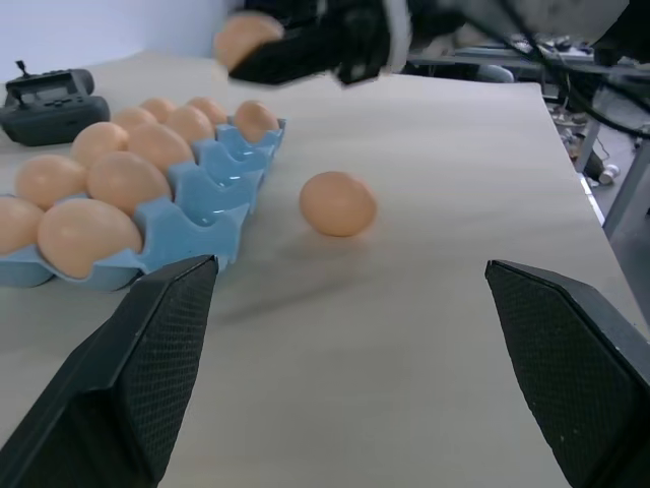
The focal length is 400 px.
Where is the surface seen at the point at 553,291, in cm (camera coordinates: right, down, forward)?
(4.4, 0.9, 7.6)

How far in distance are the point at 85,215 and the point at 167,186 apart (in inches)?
2.02

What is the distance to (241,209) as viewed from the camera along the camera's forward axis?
0.717ft

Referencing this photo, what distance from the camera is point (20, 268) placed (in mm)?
200

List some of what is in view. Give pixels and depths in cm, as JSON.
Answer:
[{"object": "lone egg", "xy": [337, 204], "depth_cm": 24.2}]

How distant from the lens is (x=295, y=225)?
0.27 m

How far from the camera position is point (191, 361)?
0.08 m

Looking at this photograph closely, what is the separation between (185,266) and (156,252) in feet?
0.41

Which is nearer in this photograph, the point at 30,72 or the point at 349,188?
the point at 349,188

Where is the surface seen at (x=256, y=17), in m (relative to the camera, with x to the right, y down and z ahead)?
(-0.037, -0.128, 0.222)

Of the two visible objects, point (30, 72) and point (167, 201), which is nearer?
point (167, 201)

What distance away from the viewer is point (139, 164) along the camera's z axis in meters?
0.23

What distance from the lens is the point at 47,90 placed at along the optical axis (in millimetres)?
454

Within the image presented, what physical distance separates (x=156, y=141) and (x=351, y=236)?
14.3cm

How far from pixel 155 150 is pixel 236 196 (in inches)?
2.53

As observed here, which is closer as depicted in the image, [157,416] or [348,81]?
[157,416]

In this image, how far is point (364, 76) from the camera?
0.791ft

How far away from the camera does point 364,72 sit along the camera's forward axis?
0.780 ft
